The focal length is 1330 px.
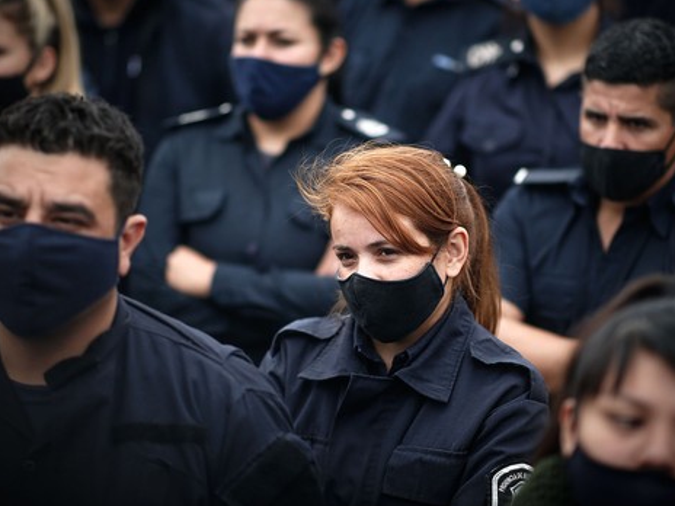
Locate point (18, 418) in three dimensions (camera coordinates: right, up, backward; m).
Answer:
(-0.91, -0.47, -3.80)

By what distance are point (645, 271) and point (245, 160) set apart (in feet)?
6.64

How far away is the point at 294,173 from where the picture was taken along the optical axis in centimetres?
626

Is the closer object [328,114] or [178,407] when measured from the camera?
[178,407]

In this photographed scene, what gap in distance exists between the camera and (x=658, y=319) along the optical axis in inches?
128

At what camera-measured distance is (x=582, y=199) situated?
225 inches

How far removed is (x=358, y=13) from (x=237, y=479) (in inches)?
181

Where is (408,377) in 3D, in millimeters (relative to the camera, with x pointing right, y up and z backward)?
(231, -408, -4367)

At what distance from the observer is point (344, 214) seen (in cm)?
440

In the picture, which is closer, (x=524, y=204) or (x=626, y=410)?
(x=626, y=410)

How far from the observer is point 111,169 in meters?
3.94

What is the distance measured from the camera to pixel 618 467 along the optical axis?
3.18 m

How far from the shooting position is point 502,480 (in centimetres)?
410

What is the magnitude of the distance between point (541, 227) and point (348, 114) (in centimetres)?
135

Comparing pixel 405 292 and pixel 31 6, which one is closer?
pixel 405 292

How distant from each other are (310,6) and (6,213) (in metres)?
3.04

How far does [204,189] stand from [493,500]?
2717mm

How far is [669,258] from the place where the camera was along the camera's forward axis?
5507 mm

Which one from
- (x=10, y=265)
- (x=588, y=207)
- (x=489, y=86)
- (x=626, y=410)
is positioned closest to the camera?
(x=626, y=410)

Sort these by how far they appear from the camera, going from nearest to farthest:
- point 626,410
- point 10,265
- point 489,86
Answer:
1. point 626,410
2. point 10,265
3. point 489,86

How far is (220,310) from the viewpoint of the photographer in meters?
6.02

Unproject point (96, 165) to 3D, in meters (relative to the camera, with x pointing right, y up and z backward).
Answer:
(-0.71, 0.26, -3.91)

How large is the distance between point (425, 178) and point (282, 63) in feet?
6.99
